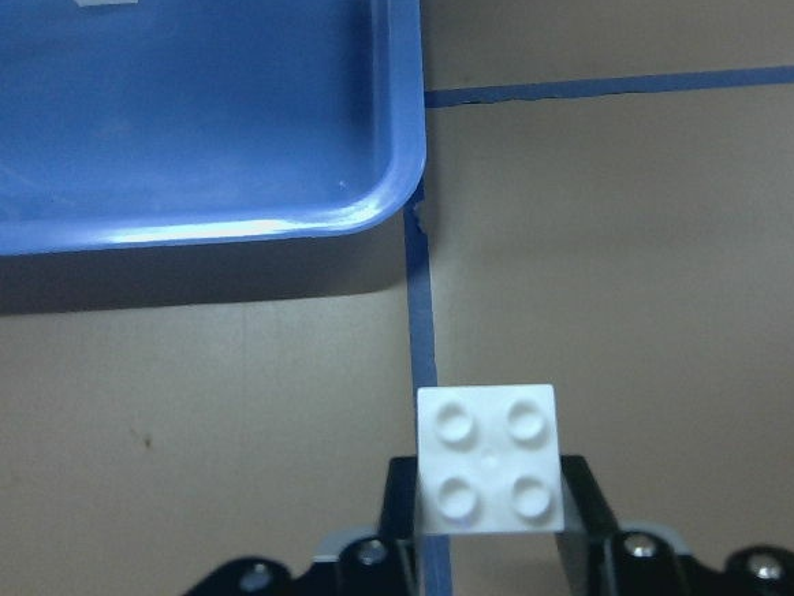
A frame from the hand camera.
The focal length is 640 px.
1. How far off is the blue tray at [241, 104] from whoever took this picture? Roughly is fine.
31 centimeters from the camera.
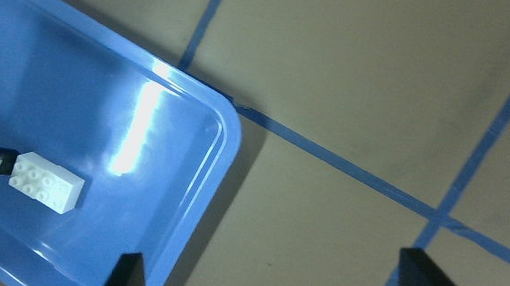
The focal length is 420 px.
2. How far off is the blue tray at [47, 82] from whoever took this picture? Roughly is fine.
40 centimeters from the camera.
